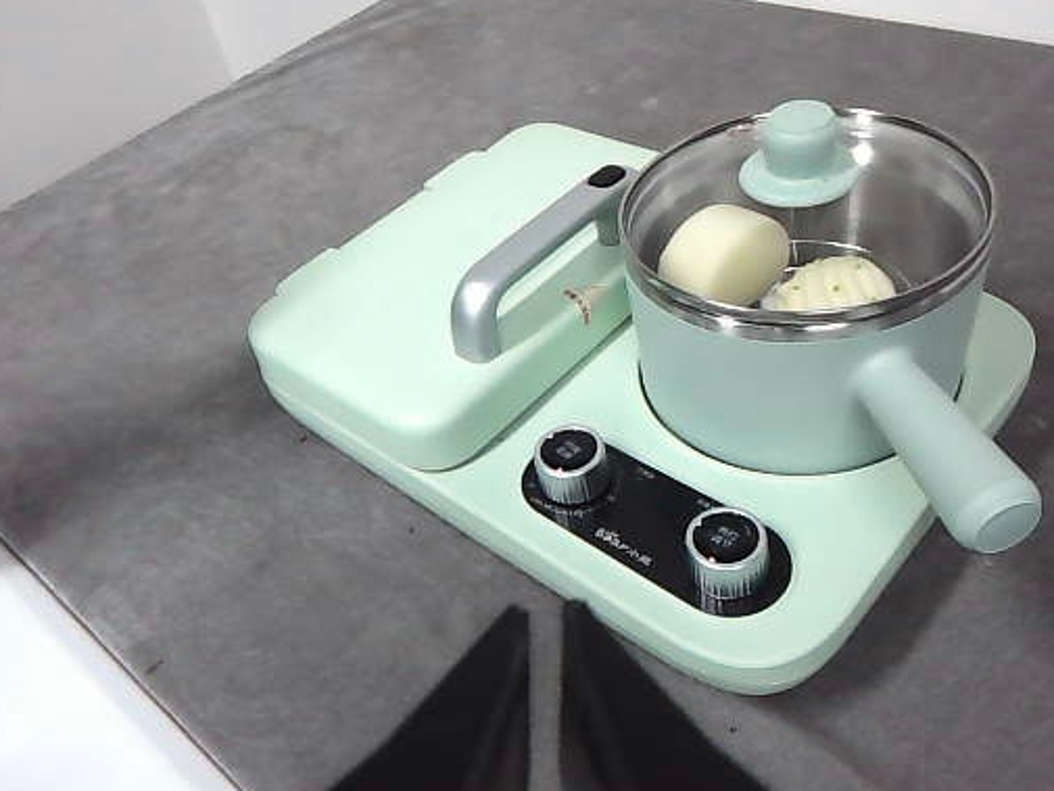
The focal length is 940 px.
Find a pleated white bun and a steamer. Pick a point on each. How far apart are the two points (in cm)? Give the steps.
Pleated white bun: pixel (833, 282), depth: about 40.1 cm
Steamer: pixel (806, 318), depth: about 35.8 cm
Gap in the image plane: about 3.0 cm
Depth gap = 40.1 - 35.8 = 4.3 cm
Total distance = sqrt(gap in the image plane^2 + depth gap^2) = sqrt(3.0^2 + 4.3^2) = 5.2 cm
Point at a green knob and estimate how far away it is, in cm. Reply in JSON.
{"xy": [798, 147], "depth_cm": 37.4}
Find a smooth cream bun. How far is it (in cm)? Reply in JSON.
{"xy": [723, 251], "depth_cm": 43.4}
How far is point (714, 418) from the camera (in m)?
0.415
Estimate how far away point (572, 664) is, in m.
0.103
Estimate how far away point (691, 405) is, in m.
0.420
